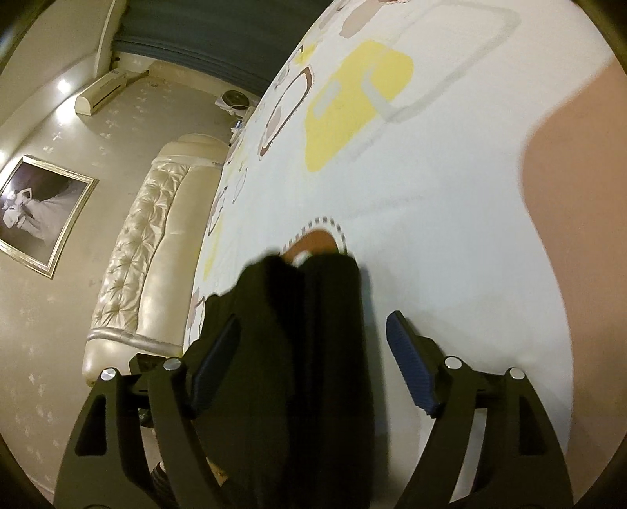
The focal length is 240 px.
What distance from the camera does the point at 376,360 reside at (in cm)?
12.2

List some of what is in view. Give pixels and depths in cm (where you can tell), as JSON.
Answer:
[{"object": "pants", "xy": [298, 333]}, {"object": "cream tufted headboard", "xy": [149, 251], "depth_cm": 112.8}]

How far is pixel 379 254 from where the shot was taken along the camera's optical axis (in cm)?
14.4

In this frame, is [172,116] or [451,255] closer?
[451,255]

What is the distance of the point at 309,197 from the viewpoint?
0.821 ft

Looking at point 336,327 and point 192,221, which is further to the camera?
point 192,221

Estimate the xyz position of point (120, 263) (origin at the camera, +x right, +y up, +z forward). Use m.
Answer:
(-1.092, -0.057, 1.037)

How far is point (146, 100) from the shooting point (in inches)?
71.59

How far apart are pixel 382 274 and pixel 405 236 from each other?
0.026m

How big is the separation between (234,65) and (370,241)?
3026mm

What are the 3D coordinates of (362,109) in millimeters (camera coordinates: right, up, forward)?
(48, 143, 206)

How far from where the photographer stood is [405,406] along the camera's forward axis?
9.6 cm

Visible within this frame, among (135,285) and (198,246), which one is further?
(198,246)

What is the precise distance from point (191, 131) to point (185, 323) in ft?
6.252

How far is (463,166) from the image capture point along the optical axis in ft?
0.337

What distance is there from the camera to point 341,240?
0.597ft

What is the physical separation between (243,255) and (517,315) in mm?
415

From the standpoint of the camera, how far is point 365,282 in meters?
0.149
